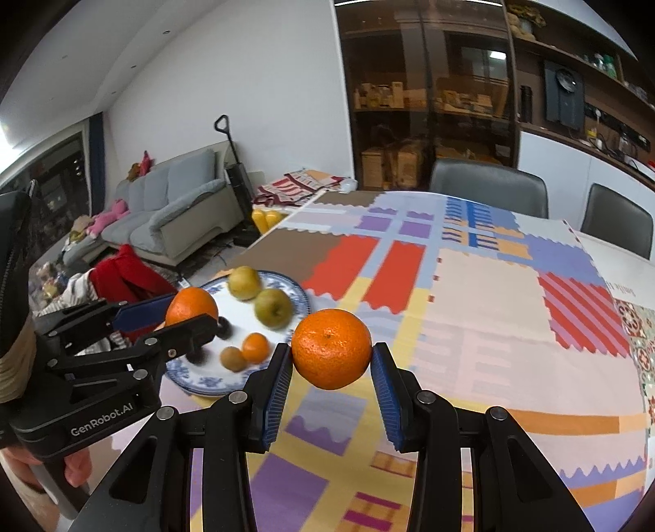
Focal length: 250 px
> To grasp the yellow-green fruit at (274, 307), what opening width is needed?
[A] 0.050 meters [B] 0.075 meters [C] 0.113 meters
A
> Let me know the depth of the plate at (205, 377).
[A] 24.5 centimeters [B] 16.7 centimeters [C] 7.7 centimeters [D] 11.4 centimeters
A
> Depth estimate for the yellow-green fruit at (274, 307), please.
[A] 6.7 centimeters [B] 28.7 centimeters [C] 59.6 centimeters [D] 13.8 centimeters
B
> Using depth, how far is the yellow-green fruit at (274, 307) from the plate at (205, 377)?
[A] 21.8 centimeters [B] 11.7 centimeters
B
